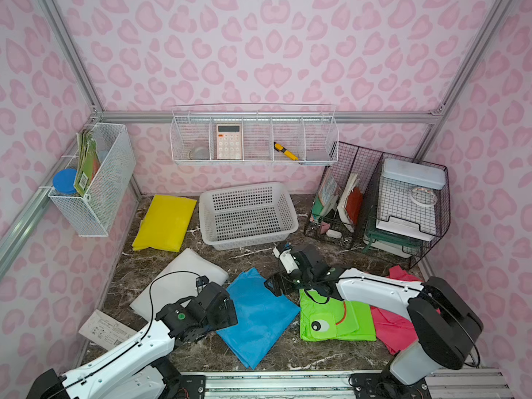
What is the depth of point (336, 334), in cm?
81.9
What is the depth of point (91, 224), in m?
0.778
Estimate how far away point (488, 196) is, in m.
0.821
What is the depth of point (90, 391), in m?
0.427
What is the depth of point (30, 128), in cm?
70.1
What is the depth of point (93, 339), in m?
0.838
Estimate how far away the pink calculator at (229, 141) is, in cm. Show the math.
Edges: (229, 123), (229, 159)
Physical span ~ 12.9 cm
Span in pixels = 159 - 123 = 36 px
Focal length ~ 270 px
Depth = focal length * physical span / span in pixels = 270 * 12.9 / 36 = 96.8 cm
